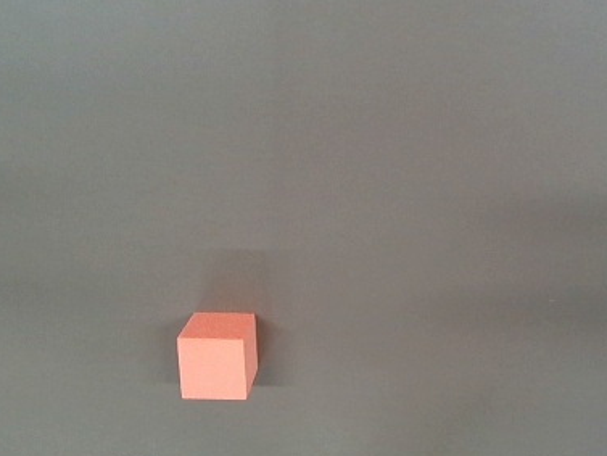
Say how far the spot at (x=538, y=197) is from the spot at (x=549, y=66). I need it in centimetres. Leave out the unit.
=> 11.9
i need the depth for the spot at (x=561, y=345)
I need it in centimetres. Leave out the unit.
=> 60.5
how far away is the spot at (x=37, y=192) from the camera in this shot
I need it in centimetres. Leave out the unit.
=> 61.0
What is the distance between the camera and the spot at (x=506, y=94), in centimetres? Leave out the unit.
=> 54.0
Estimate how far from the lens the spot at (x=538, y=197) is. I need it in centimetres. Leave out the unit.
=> 56.4
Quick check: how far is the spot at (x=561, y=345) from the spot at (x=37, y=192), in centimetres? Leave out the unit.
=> 52.7
